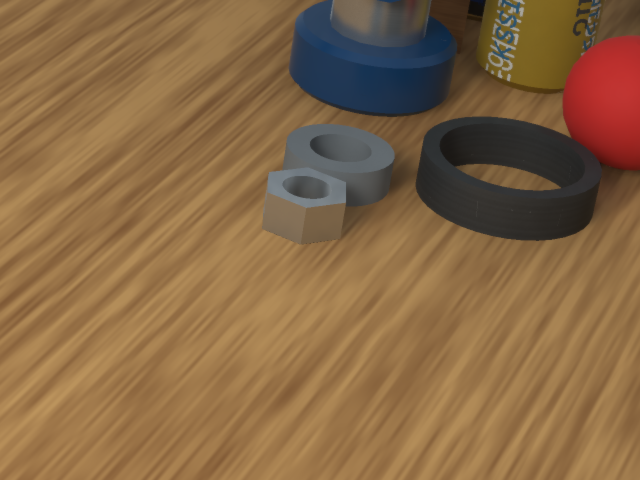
Prompt: Depth to the spot at <637, 39>, please. Roughly is fine.
Response: 119 cm

Prompt: Need depth of the spot at <312, 21> from the camera. Roughly is fine.
Response: 124 cm

Prompt: For this image, is the camera closer to the spot at <443, 313> or not, when compared with the spot at <522, 30>?
Response: Yes

Prompt: Looking at this photo, is the spot at <191, 372> farther from the camera than the spot at <574, 148>?
Response: No

Prompt: Work out how far the nut at <304, 205> is from the camera's viewpoint. Roughly is fine.
Response: 107 cm

Prompt: Tell me how far into the scene the spot at <329, 182> sits, measured from the camera. Roughly is fine.
Response: 110 cm

Prompt: I'd like to know the distance between the nut at <304, 205> and the spot at <191, 372>. Roughly is fine.
Response: 14 cm

